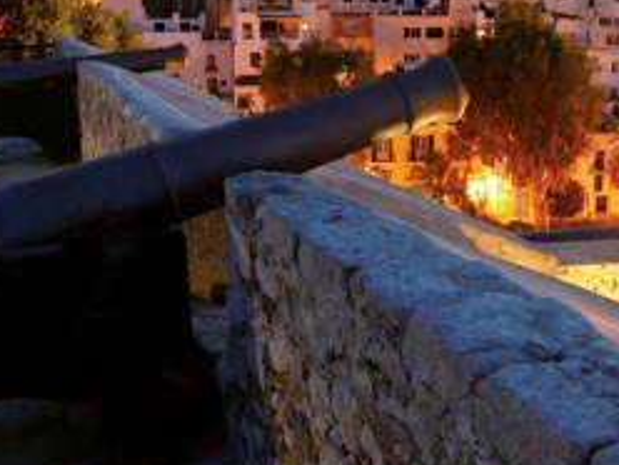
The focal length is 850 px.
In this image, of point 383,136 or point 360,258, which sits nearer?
point 360,258

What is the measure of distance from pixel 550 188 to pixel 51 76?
21.2 meters

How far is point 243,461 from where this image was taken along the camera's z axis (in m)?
2.78

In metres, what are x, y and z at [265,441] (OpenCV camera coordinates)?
(-0.12, 0.59, 2.53)

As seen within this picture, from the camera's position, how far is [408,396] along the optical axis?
1499mm

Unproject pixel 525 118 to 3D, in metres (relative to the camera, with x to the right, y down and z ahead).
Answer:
(6.30, -3.32, 24.11)

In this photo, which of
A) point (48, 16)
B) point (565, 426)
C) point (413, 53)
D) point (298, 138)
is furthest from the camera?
point (413, 53)

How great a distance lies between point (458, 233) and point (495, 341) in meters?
1.47

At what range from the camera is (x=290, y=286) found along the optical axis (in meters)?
2.08

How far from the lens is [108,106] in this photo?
4.98m

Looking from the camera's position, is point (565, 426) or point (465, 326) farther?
point (465, 326)

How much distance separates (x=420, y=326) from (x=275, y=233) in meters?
0.78

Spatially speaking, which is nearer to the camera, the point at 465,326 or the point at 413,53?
the point at 465,326

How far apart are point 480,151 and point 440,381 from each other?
81.8 feet

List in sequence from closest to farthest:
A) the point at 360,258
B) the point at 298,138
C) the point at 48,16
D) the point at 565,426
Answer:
1. the point at 565,426
2. the point at 360,258
3. the point at 298,138
4. the point at 48,16

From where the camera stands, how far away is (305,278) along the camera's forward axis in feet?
6.38

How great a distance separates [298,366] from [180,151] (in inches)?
33.7

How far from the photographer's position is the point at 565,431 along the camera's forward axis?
3.44ft

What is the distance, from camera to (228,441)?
2.95 metres

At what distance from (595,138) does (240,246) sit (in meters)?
26.3

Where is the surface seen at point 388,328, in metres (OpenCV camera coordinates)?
(0.14, 0.17, 1.54)

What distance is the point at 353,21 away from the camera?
108ft

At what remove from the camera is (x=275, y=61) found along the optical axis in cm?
2725
